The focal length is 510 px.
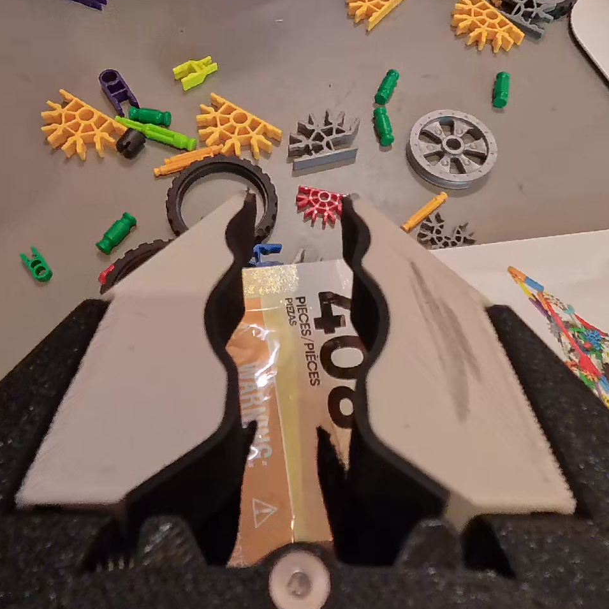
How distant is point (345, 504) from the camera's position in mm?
168

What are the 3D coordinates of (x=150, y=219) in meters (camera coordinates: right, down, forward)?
(-0.063, -0.036, 0.206)

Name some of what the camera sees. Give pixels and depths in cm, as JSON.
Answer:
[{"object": "red connector", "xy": [317, 203], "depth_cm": 20.8}, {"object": "black tyre", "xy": [185, 183], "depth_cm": 20.6}]

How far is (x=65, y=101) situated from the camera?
22.0 cm

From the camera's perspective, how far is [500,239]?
211 mm

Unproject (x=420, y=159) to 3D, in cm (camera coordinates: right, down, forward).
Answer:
(4.9, -6.3, 21.4)

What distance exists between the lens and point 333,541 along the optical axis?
16.3 cm

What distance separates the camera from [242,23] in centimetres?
24.4

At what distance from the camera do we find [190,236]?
11.3 cm

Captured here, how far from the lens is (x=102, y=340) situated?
0.087 m

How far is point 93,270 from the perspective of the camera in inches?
7.79
